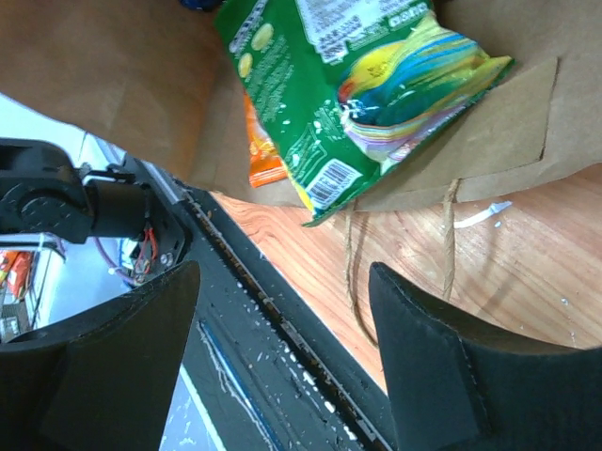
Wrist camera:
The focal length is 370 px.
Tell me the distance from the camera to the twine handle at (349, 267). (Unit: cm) 23.0 centimetres.
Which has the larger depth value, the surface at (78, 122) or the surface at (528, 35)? The surface at (78, 122).
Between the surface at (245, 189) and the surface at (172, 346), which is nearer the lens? The surface at (172, 346).
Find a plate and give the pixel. The camera can't see the plate from here.
